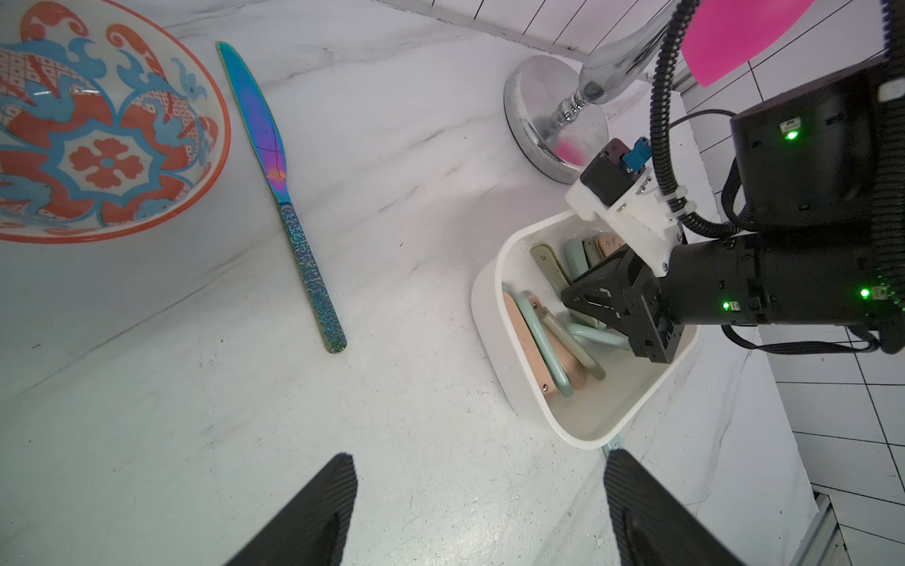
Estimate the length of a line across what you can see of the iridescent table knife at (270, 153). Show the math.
Real size: about 21.9 cm
Edges: (231, 46), (342, 349)
Apparent size = sqrt((342 - 231)^2 + (349 - 46)^2) = 323 px
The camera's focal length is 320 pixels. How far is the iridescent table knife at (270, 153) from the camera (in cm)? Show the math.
Depth = focal length * real size / apparent size = 320 * 21.9 / 323 = 21.7 cm
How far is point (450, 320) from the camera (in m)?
0.27
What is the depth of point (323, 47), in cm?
26.6
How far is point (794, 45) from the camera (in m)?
0.50
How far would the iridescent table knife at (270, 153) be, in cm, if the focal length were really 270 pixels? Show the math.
Depth = focal length * real size / apparent size = 270 * 21.9 / 323 = 18.3 cm
